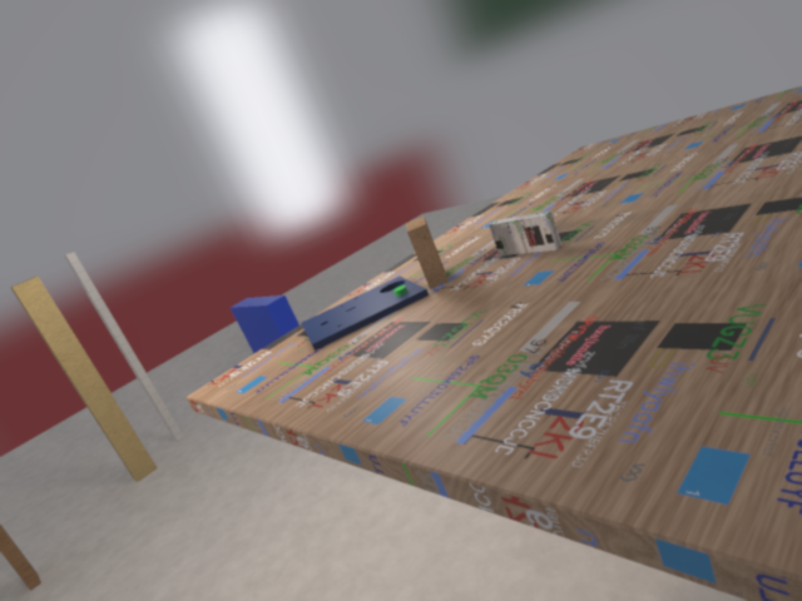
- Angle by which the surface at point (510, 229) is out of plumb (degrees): 0 degrees
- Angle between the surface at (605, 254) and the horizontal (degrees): 0 degrees
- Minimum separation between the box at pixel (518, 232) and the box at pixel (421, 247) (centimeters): 9.7 centimeters
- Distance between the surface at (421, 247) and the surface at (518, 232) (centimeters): 15.9 centimeters
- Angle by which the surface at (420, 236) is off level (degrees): 89 degrees
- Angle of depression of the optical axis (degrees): 16 degrees
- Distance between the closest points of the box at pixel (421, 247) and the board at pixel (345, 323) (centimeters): 1.2 centimeters
